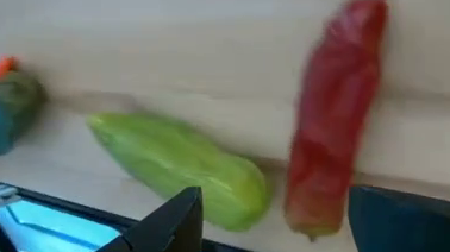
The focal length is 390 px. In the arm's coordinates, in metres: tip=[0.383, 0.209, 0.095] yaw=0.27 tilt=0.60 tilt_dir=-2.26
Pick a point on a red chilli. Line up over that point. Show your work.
Red chilli: pixel (337, 115)
Going straight down, the gripper lands at: (352, 85)
Offset right in the image ≈ -0.004 m
Offset up in the image ≈ -0.014 m
Image right, in the arm's axes = (cos(yaw), sin(yaw)) = (cos(0.27), sin(0.27)) = (0.964, 0.267)
Image up, in the arm's axes = (-sin(yaw), cos(yaw)) = (-0.267, 0.964)
Move = offset right × image right + offset up × image up = -0.004 × (0.964, 0.267) + (-0.014) × (-0.267, 0.964) = (0.000, -0.015) m
New position = tip + move = (0.383, 0.209) + (0.000, -0.015) = (0.383, 0.194) m
Length of the move = √(0.000² + (-0.015)²) = 0.015 m
Lined up to begin with (within 0.02 m)? 0.015 < 0.02, so yes
